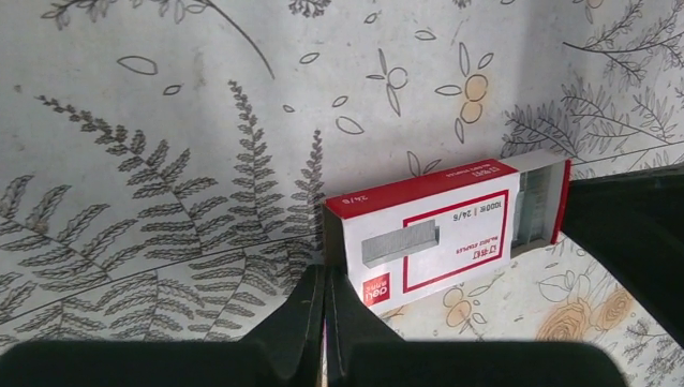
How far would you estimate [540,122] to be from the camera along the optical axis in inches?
6.89

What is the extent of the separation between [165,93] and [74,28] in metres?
0.023

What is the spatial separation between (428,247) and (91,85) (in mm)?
104

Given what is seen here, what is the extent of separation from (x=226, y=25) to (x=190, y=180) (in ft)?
0.134

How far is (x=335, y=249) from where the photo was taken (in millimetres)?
142

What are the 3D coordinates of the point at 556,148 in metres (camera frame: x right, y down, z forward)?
(0.085, -0.018, 0.184)

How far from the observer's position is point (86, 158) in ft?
0.360

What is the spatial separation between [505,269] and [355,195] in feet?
0.287

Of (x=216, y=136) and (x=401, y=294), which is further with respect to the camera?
(x=401, y=294)

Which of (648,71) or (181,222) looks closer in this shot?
(181,222)

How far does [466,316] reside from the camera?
0.633 ft

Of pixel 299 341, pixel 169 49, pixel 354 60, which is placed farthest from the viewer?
pixel 354 60

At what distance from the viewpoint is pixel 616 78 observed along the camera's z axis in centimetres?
18.6

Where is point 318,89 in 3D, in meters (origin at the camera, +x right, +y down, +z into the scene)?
(-0.007, -0.029, 0.131)

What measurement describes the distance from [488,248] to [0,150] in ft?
0.468

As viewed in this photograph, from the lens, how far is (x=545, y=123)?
176 mm

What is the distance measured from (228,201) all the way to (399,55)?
6.6cm

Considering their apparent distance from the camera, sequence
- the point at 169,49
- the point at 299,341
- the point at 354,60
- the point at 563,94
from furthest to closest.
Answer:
the point at 563,94
the point at 354,60
the point at 169,49
the point at 299,341

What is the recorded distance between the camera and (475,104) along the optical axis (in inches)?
6.23

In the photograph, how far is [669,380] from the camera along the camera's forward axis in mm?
312

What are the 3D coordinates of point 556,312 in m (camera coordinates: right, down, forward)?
(0.104, 0.058, 0.222)

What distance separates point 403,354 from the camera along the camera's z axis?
0.034 m
